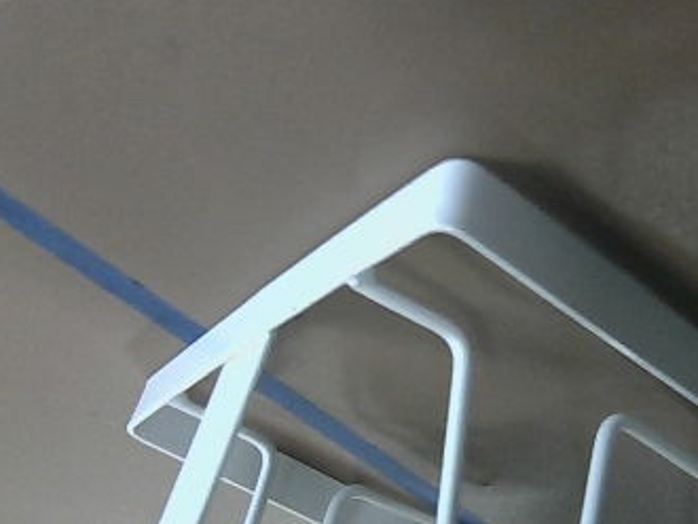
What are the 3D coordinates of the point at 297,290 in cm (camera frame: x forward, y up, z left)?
(18.5, -0.5, 0.9)

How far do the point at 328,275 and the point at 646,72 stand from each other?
66 millimetres

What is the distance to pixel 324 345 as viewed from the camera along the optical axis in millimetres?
216

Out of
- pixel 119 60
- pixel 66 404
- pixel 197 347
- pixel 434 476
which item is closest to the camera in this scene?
pixel 119 60

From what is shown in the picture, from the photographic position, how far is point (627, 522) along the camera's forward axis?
24.6 cm

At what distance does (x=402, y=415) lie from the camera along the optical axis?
0.232 m

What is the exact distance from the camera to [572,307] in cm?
15.6

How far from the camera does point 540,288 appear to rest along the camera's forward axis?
6.05 inches

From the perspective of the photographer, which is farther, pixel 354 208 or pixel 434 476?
pixel 434 476

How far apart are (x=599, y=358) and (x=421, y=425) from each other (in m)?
0.057

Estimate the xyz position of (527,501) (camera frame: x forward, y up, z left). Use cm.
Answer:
(25.2, -6.3, -4.7)

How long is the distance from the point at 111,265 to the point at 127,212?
0.021 m

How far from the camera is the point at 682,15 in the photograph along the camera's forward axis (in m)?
0.126

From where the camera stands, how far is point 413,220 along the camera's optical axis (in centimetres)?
15.5

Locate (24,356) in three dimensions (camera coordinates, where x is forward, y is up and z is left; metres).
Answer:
(0.260, -0.024, 0.082)

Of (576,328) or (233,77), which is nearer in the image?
(233,77)

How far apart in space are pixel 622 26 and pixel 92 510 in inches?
10.76

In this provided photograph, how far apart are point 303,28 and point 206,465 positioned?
0.080m

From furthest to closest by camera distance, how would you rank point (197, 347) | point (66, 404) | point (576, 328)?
point (66, 404)
point (197, 347)
point (576, 328)

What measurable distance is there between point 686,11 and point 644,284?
57 millimetres

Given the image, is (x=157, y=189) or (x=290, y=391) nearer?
(x=157, y=189)

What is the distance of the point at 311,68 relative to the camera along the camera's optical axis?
15.3 cm

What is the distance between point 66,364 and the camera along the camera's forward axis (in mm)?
257
